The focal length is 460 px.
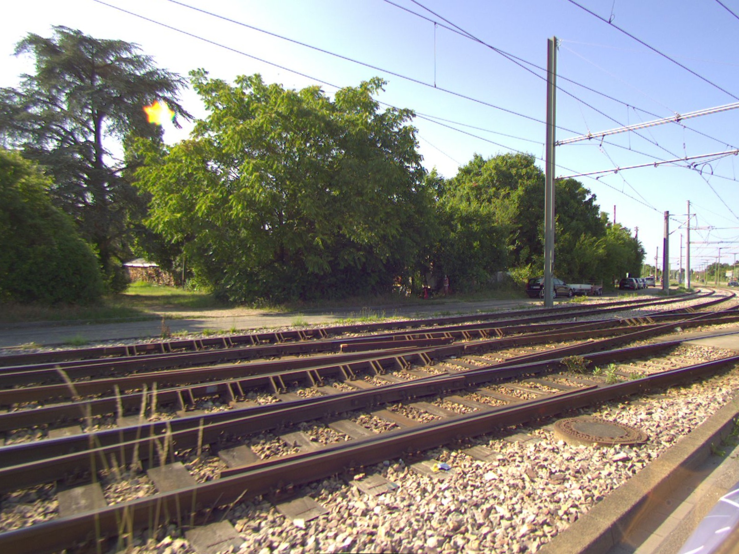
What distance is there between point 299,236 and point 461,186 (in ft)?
100

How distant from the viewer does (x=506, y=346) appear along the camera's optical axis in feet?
32.6

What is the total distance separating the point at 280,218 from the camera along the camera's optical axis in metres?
22.1

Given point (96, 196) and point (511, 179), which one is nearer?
point (96, 196)

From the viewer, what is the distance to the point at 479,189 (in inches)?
1681

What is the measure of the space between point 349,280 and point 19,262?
13094mm

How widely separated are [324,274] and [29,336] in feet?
38.7

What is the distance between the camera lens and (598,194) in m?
43.4

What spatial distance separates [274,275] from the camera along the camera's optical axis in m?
19.7

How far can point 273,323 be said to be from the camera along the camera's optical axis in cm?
1363

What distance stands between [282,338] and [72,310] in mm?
8503

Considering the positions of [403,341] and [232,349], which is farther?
[403,341]

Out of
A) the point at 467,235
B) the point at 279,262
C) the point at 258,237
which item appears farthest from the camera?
the point at 467,235

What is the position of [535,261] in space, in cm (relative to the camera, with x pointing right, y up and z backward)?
(1531, 137, -4242)

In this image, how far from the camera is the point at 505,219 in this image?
37.5 meters

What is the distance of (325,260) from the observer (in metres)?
19.0

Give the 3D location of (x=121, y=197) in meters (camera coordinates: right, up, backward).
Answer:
(-13.54, 4.18, -24.86)

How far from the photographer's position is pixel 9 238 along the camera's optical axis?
527 inches

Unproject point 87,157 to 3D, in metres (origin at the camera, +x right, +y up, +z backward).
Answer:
(-14.81, 6.07, -23.95)

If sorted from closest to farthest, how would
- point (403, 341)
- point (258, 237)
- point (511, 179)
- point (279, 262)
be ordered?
1. point (403, 341)
2. point (258, 237)
3. point (279, 262)
4. point (511, 179)

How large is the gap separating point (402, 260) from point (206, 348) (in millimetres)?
13909

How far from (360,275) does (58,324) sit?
1301 cm

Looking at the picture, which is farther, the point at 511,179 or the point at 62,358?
the point at 511,179
